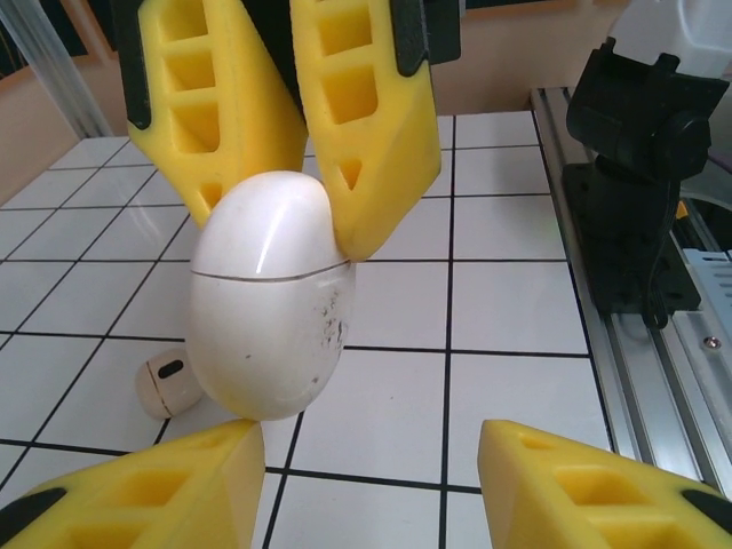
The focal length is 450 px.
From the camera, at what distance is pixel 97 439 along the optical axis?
32.6 centimetres

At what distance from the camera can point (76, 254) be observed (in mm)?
501

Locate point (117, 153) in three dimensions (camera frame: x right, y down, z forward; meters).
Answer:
(-0.372, -0.186, 0.677)

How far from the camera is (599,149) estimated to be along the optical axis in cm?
33.3

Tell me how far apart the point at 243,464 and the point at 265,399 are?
0.013 meters

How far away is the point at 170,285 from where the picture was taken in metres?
0.438

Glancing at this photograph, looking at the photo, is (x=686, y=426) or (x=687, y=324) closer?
(x=686, y=426)

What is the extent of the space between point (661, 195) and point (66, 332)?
517 millimetres

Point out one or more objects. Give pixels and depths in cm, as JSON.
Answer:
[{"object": "metal rail", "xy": [675, 366], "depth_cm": 30.3}, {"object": "case", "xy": [272, 309], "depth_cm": 7.3}]

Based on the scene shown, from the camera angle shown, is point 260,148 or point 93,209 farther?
point 93,209

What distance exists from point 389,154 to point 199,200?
4.0 centimetres

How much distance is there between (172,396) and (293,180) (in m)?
0.286

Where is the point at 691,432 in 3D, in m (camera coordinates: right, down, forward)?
(0.198, 0.094, 0.271)

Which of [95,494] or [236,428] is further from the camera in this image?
[236,428]

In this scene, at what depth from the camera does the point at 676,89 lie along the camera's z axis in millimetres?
277

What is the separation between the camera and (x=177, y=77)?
0.097 m

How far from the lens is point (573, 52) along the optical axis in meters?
0.594

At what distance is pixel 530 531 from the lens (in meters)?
0.065
